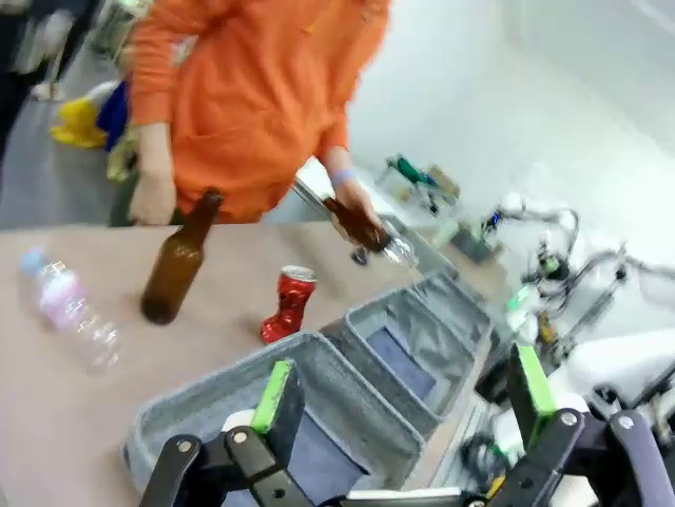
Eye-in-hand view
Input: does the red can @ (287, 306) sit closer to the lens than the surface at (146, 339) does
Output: no
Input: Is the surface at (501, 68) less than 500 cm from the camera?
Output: yes
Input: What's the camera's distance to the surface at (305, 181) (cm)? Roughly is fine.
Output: 131 cm
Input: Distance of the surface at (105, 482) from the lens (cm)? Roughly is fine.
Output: 26 cm
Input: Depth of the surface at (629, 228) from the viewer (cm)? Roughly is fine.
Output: 261 cm
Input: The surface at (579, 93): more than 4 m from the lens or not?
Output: no
